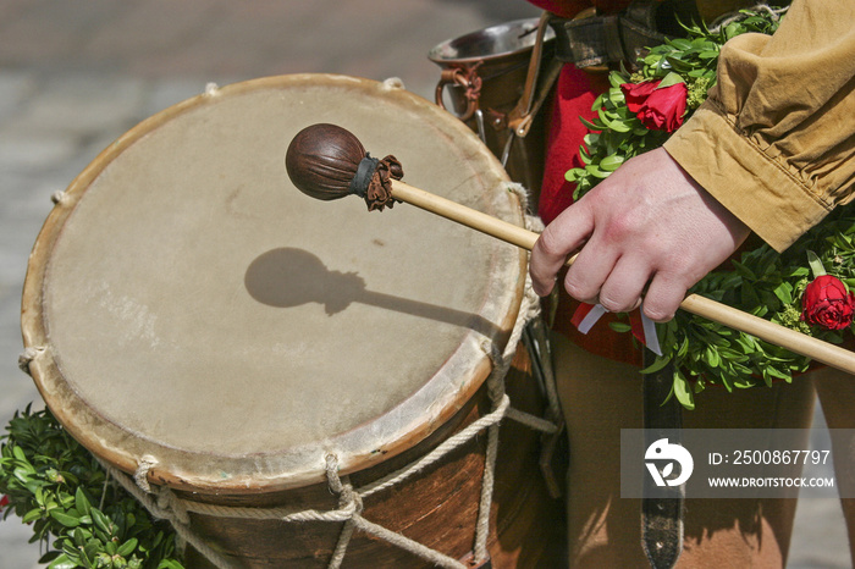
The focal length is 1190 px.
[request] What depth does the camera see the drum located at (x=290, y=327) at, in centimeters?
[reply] 81.0 centimetres
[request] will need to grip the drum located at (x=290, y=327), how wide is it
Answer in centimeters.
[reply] 36.1 centimetres
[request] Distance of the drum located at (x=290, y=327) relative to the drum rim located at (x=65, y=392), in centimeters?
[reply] 15.7 centimetres
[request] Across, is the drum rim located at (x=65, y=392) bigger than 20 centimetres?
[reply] yes
